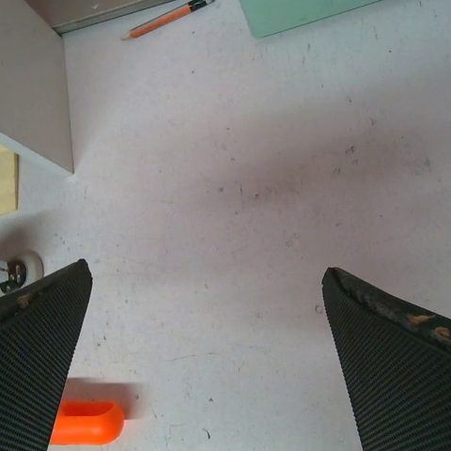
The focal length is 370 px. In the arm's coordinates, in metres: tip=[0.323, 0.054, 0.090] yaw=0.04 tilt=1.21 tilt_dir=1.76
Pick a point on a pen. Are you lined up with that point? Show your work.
Pen: pixel (151, 23)
Spot straight below the gripper: (257, 297)
Gap right in the image ≈ -0.079 m
Gap up in the image ≈ 0.226 m
Image right, in the arm's axes = (cos(yaw), sin(yaw)) = (cos(0.04), sin(0.04)) = (0.999, 0.040)
Image up, in the arm's axes = (-sin(yaw), cos(yaw)) = (-0.040, 0.999)
Move = gap right * image right + gap up * image up = -0.079 * (0.999, 0.040) + 0.226 * (-0.040, 0.999) = (-0.088, 0.223) m
New position = tip + move = (0.323, 0.054) + (-0.088, 0.223) = (0.235, 0.277) m
Distance to move = sqrt((-0.088)^2 + 0.223^2) = 0.240 m
Lined up (within 0.02 m)? 0.240 >= 0.02, so no
